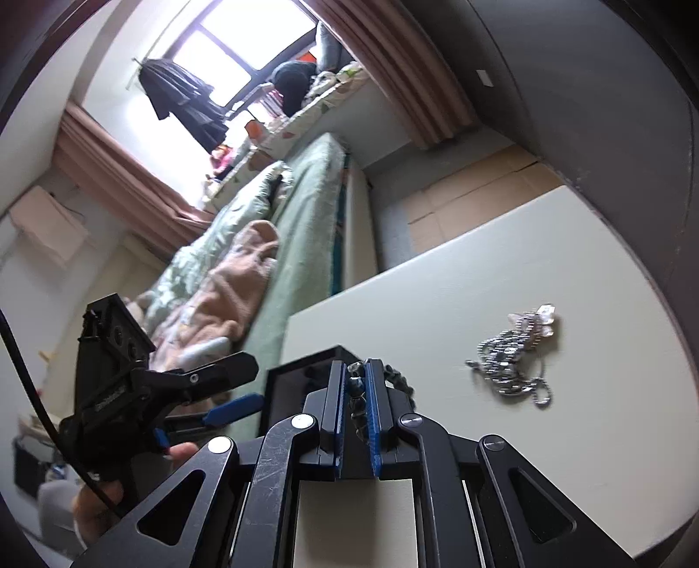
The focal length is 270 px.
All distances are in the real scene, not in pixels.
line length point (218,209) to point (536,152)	204.0 cm
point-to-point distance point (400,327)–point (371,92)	152.5 cm
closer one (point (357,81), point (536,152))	Point (536,152)
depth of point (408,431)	7.2 cm
